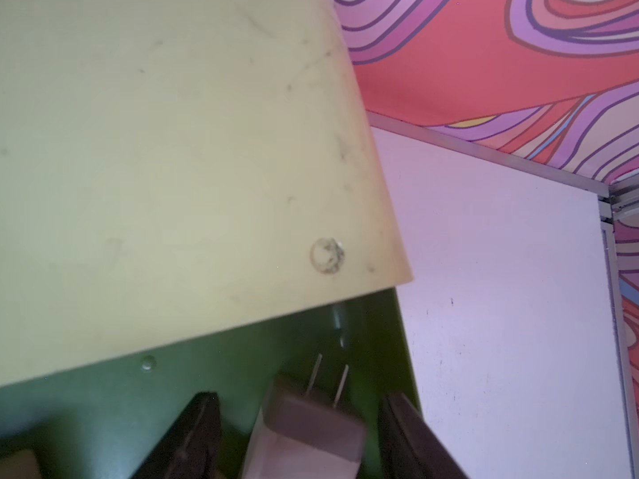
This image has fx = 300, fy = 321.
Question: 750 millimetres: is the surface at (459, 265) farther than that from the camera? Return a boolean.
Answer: False

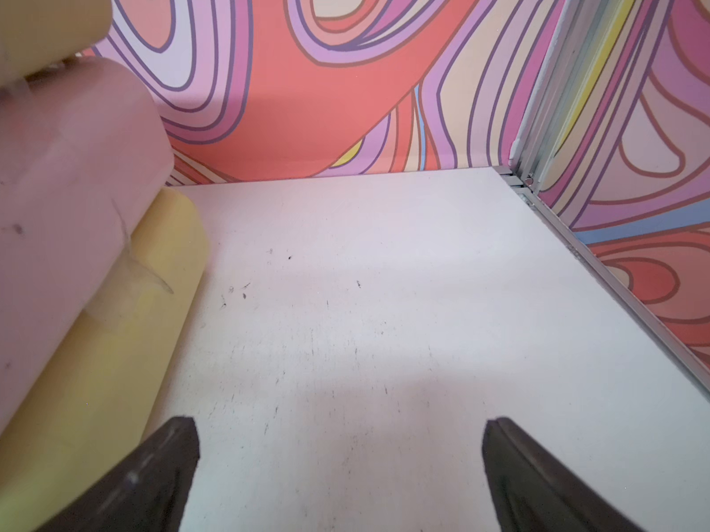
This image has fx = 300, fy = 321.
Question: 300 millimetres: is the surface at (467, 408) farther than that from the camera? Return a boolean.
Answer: False

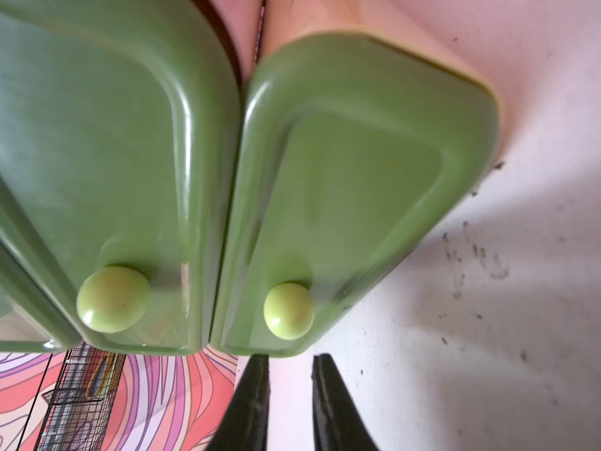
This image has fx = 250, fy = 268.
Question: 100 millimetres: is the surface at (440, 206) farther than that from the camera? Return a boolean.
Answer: False

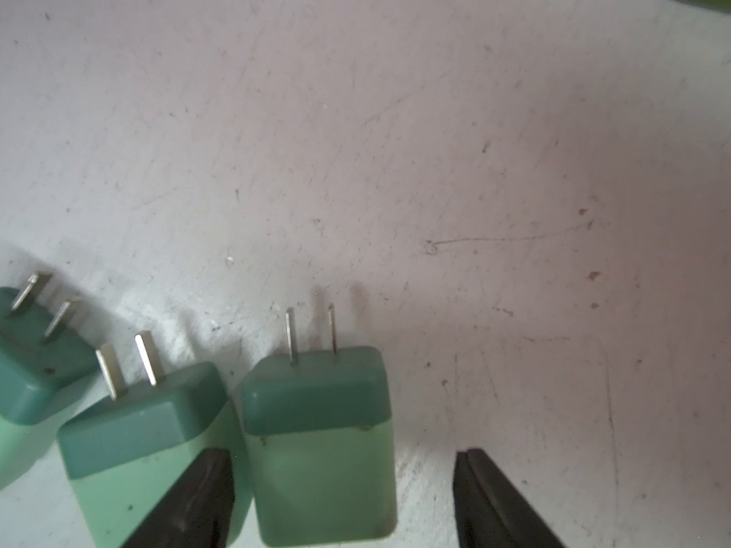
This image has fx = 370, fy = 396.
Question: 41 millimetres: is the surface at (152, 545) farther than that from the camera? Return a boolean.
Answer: True

